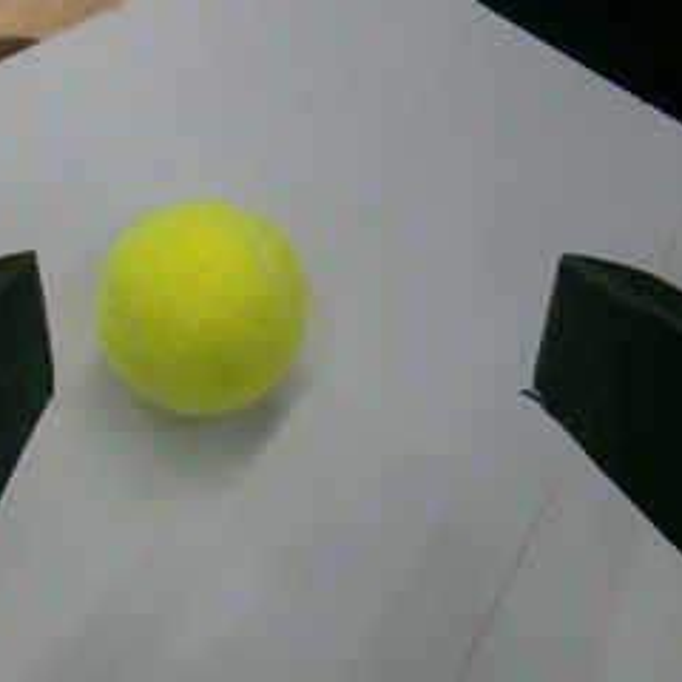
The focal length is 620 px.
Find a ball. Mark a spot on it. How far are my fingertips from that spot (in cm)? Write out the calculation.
Where the fingertips would meet: pixel (282, 314), depth ~ 10.8 cm
Ball: pixel (203, 305), depth ~ 16.7 cm
Ahead = object depth - fingertip depth = 16.7 - 10.8 = 5.9 cm
Right of the fingertips ~ -1.9 cm
Down from the fingertips ~ -0.5 cm
Total distance = sqrt(ahead**2 + right**2 + down**2) = sqrt(5.9**2 + (-1.9)**2 + (-0.5)**2) = 6.2 cm
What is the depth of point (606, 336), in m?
0.09
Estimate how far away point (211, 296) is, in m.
0.17
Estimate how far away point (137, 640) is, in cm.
17.5
